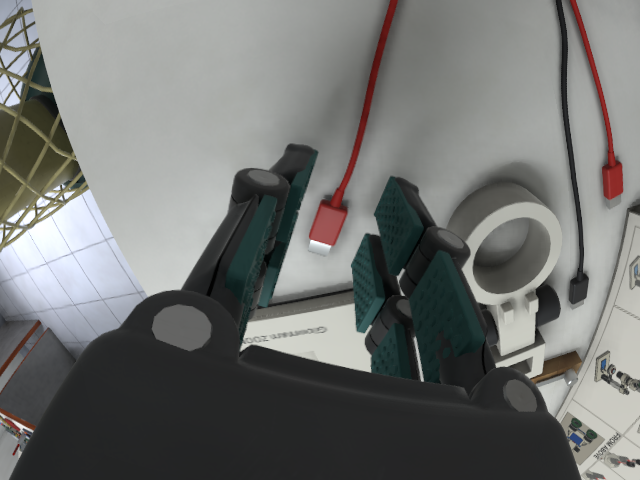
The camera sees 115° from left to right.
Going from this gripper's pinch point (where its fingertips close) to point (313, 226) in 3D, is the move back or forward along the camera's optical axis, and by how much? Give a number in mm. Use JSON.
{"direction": "forward", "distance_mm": 45}

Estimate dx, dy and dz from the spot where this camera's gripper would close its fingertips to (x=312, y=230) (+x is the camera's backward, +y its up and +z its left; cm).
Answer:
(-4.6, 0.2, 1.0)

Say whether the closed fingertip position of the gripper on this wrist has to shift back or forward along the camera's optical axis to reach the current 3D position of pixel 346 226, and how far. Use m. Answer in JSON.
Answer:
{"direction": "forward", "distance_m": 0.052}

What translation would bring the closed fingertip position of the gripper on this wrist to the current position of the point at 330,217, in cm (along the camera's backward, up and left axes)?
(-4.1, 0.9, 0.1)

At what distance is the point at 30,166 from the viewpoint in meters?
0.52

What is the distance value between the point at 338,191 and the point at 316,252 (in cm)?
4.0

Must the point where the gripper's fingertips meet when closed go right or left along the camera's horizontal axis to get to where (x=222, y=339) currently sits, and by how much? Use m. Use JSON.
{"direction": "left", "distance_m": 0.019}

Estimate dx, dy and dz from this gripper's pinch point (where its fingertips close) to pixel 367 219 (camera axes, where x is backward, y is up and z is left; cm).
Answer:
(-4.9, 0.8, -2.1)

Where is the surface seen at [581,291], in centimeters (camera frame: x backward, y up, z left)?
(-18.6, -4.0, -20.2)

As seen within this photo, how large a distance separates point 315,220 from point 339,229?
14mm

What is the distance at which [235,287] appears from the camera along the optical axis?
0.05 meters

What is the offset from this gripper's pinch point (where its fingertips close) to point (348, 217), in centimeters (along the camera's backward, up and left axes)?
(-4.9, 0.9, -1.0)

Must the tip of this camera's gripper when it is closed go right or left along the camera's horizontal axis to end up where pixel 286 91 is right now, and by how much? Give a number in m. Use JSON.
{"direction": "left", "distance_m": 0.023}

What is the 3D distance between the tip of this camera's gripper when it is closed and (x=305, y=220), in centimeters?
5.4

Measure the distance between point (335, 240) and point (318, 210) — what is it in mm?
20

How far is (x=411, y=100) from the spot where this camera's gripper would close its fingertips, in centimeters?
7.7

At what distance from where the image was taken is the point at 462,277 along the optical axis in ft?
0.25

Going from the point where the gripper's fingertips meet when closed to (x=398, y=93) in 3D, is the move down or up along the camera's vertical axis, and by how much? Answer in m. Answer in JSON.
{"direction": "up", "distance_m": 0.068}

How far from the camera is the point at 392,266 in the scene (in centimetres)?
10.3

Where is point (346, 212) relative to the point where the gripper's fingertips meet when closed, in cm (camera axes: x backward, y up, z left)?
(-4.0, 1.1, -0.8)
